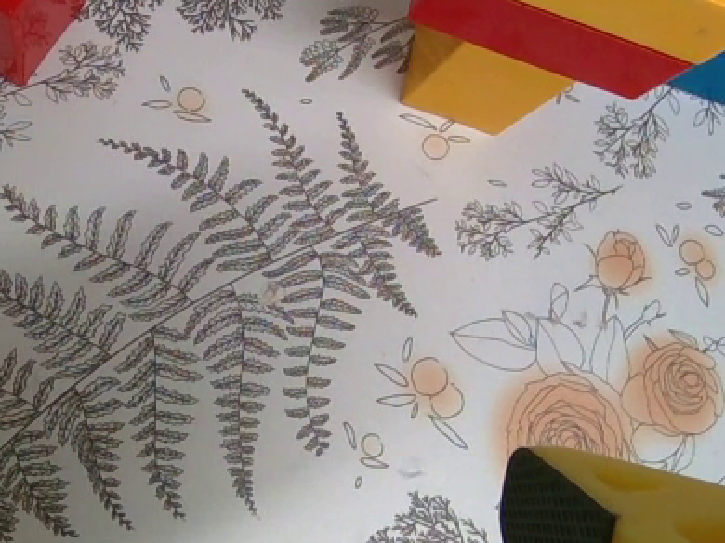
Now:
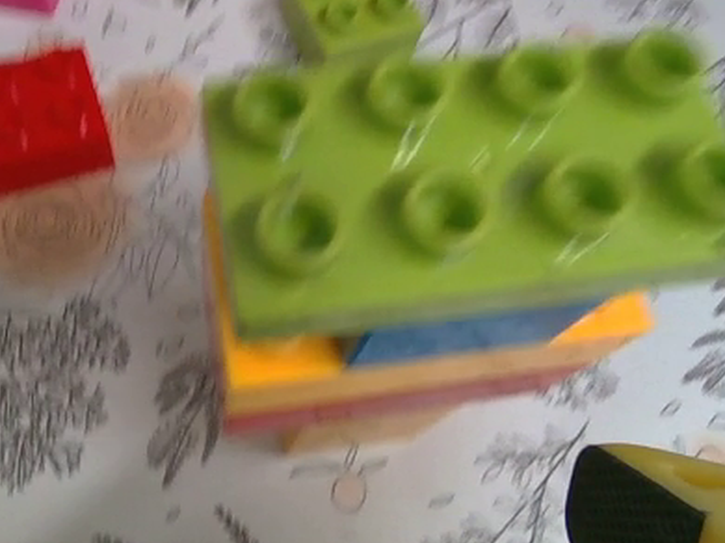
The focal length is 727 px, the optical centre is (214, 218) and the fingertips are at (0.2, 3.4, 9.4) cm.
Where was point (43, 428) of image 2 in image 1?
[232, 1]
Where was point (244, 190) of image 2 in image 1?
out of view
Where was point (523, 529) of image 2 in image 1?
[545, 226]
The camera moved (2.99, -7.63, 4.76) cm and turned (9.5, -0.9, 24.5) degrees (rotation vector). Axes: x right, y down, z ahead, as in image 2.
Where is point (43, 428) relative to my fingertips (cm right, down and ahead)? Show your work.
Match in image 1: (232, 1)
Lens distortion: small
Without the rotation = (232, 1) rotated by (-9.5, 0.9, -24.5) degrees = (179, 133)
Shift in y = 133 - 428 = -295 px
Pixels from centre = 133 - 218 = -85 px
Depth = (focal length * move down - pixels from centre * move ahead) / shift = (727 * (-7.63) - (-85) * 4.76) / (-295) = (-5547.01 - (-404.6)) / (-295) = -5142.41 / (-295) = 17.4 cm
Right of the camera = (x - centre x) * depth / focal length = (43 - 214) * 17.4 / 727 = -4.1 cm
Down from the camera = (y - centre y) * depth / focal length = (428 - 218) * 17.4 / 727 = 5.0 cm
Offset = (right, down, depth) - fingertips = (-4.1, 5.0, 17.4) - (0.2, 3.4, 9.4) = (-4.3, 1.6, 8.0) cm
Between the fingers? no
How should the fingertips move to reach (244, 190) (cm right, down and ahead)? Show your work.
Match in image 1: out of view, so can't triangulate
Estimated depth ~ 8.3 cm
Right of the camera = (x - centre x) * depth / focal length = (244 - 214) * 8.3 / 727 = 0.3 cm
Down from the camera = (y - centre y) * depth / focal length = (190 - 218) * 8.3 / 727 = -0.3 cm
Offset = (right, down, depth) - fingertips = (0.3, -0.3, 8.3) - (0.2, 3.4, 9.4) = (0.1, -3.7, -1.1) cm
Between the fingers? no
